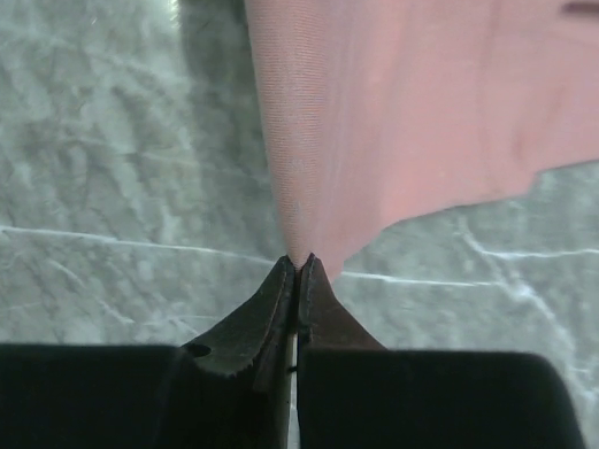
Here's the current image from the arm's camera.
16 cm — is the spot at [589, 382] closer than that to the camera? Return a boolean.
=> False
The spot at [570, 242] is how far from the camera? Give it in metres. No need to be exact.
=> Approx. 0.30 m
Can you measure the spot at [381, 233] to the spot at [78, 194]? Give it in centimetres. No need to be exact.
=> Approx. 15 cm
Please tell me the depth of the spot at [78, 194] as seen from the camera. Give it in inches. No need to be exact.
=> Approx. 8 in
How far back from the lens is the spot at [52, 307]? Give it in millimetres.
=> Approx. 201 mm
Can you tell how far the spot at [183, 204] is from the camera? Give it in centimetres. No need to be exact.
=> Approx. 21 cm
